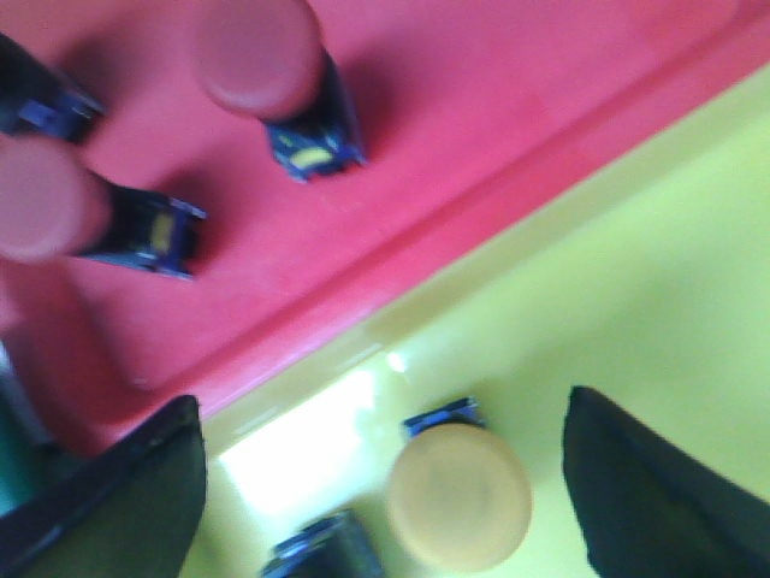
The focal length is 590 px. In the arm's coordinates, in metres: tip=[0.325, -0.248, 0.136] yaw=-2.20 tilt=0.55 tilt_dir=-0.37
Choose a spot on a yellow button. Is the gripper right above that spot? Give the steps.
Yellow button: pixel (458, 487)
Spot straight below the gripper: (423, 419)
Offset right in the image: about 0.010 m
Offset up in the image: about -0.017 m
Image right, in the arm's axes = (cos(yaw), sin(yaw)) = (cos(-2.20), sin(-2.20)) = (-0.589, -0.808)
Image up, in the arm's axes = (-sin(yaw), cos(yaw)) = (0.808, -0.589)
Move = offset right * image right + offset up * image up = 0.010 * (-0.589, -0.808) + (-0.017) * (0.808, -0.589) = (-0.020, 0.002) m
New position = tip + move = (0.325, -0.248) + (-0.020, 0.002) = (0.305, -0.246) m
Length of the move = sqrt((-0.020)^2 + 0.002^2) = 0.02010 m
Lined up (within 0.02 m)? 0.02010 >= 0.02, so no
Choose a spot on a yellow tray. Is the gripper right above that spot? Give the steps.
Yellow tray: pixel (629, 292)
Spot straight below the gripper: (423, 419)
Offset right in the image: about 0.072 m
Offset up in the image: about 0.041 m
Image right, in the arm's axes = (cos(yaw), sin(yaw)) = (cos(-2.20), sin(-2.20)) = (-0.589, -0.808)
Image up, in the arm's axes = (-sin(yaw), cos(yaw)) = (0.808, -0.589)
Move = offset right * image right + offset up * image up = 0.072 * (-0.589, -0.808) + 0.041 * (0.808, -0.589) = (-0.009, -0.082) m
New position = tip + move = (0.325, -0.248) + (-0.009, -0.082) = (0.316, -0.330) m
Length of the move = sqrt((-0.009)^2 + (-0.082)^2) = 0.082 m
Lined up (within 0.02 m)? 0.082 >= 0.02, so no
